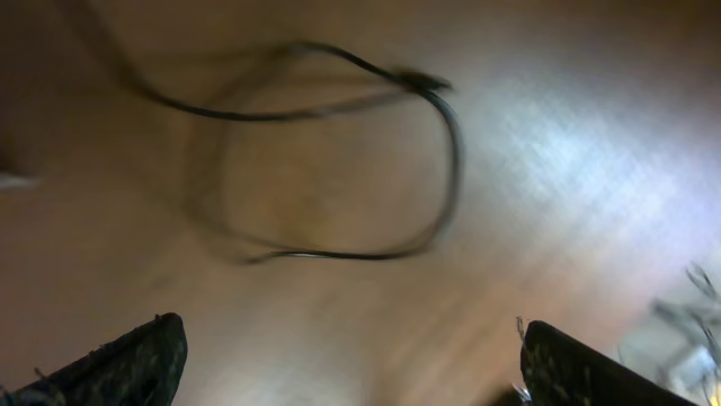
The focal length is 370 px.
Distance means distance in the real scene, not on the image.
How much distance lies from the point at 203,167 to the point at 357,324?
15.9 centimetres

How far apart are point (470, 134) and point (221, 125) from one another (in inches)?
5.85

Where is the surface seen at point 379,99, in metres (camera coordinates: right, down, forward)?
(0.013, -0.058, 0.210)

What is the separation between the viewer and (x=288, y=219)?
0.750ft

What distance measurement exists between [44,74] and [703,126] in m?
0.417

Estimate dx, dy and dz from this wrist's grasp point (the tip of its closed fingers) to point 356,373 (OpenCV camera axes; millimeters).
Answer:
(0, 106, 204)

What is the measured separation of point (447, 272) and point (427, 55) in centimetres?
15.5

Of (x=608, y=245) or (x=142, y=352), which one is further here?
(x=608, y=245)

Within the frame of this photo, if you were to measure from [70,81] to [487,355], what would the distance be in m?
0.355

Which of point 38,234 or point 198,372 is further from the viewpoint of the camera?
point 198,372

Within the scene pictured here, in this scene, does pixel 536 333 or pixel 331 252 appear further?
pixel 331 252

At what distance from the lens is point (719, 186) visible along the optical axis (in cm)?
29.7

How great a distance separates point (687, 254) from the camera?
325 millimetres

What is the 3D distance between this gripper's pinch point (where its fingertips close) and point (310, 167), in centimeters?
13.7

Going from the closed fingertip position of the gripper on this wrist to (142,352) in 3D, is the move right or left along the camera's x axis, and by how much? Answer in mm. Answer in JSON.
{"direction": "left", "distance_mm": 45}

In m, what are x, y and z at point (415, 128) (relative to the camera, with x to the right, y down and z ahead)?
(0.035, -0.044, 0.221)

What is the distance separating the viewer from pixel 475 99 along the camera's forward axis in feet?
0.729

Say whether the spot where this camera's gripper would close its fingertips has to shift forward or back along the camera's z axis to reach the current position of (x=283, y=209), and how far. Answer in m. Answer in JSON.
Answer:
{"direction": "forward", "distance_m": 0.130}

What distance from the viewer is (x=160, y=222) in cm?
21.2

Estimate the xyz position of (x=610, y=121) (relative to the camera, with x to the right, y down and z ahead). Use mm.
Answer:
(174, -55, 249)

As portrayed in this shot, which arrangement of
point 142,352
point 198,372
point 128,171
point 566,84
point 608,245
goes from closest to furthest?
1. point 142,352
2. point 128,171
3. point 566,84
4. point 198,372
5. point 608,245

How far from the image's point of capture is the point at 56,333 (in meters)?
0.227

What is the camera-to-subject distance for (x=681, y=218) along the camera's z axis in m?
0.304

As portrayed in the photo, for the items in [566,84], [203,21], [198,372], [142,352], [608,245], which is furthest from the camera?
[608,245]

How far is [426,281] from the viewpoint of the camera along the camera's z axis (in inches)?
10.76

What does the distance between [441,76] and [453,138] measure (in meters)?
0.039

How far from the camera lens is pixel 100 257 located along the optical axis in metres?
0.214
